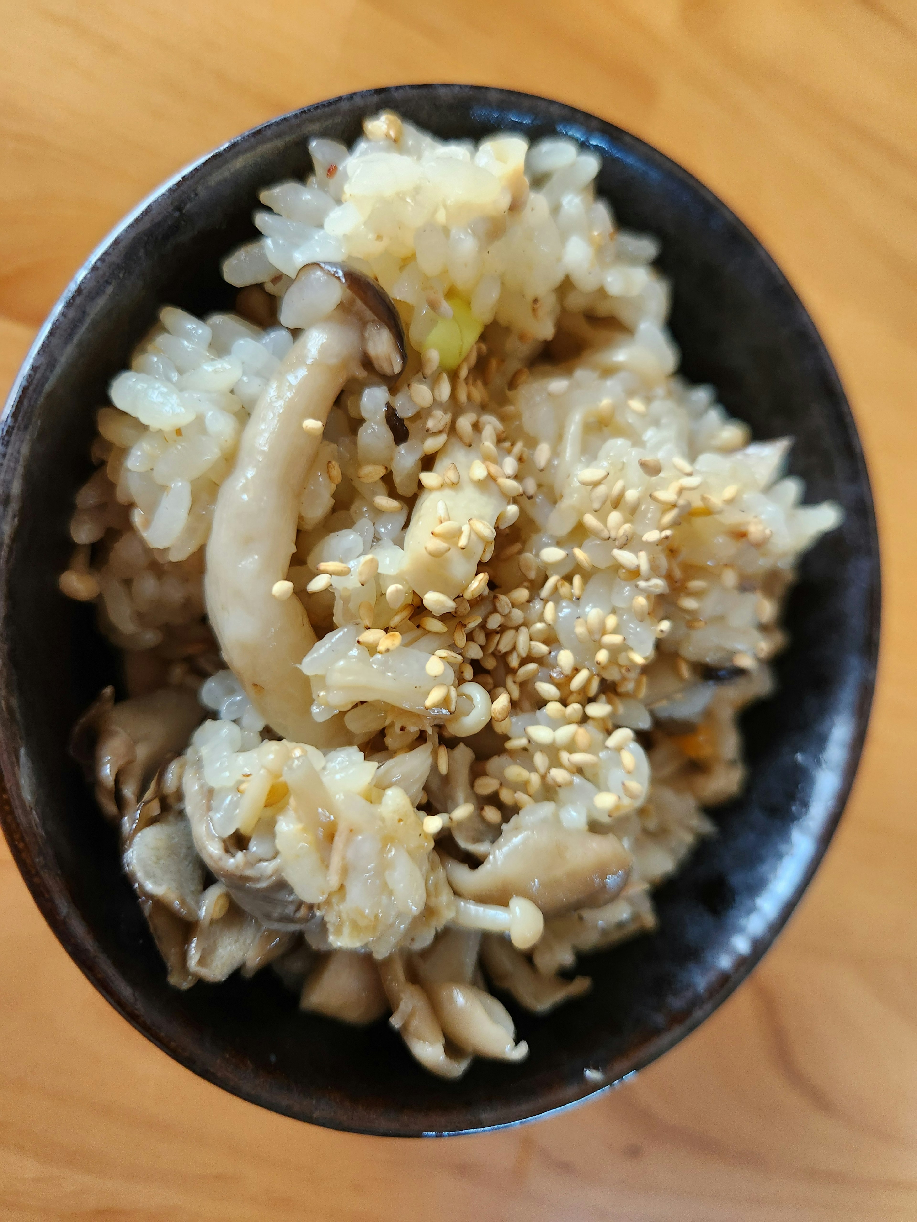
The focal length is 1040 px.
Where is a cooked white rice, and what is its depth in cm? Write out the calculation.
Position in the image: (435, 598)
Edges: (413, 1052), (494, 136)
Size in pixels = sqrt((494 - 413)^2 + (1052 - 136)^2) = 920 px
Real size: about 10.1 cm
Distance = focal length * real size / size in pixels = 1040 * 10.1 / 920 = 11.4 cm
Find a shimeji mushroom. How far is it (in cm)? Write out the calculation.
Position in the image: (275, 502)
Edges: (250, 697), (341, 268)
Size in pixels = sqrt((341 - 250)^2 + (697 - 268)^2) = 439 px
Real size: about 4.5 cm
Distance = focal length * real size / size in pixels = 1040 * 4.5 / 439 = 10.7 cm
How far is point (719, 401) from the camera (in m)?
0.137
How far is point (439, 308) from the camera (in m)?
0.111
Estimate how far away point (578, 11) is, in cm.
15.5
